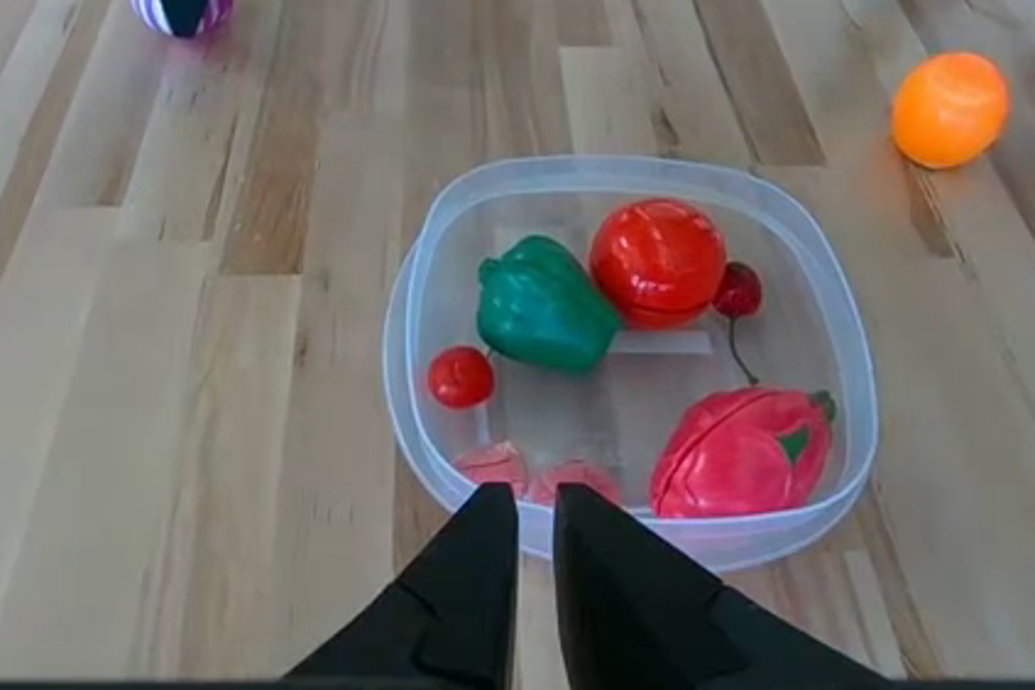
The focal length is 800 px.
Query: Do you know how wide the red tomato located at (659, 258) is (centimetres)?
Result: 5.4
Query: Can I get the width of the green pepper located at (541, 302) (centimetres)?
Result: 4.7
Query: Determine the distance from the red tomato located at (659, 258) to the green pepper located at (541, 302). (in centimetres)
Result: 5.0
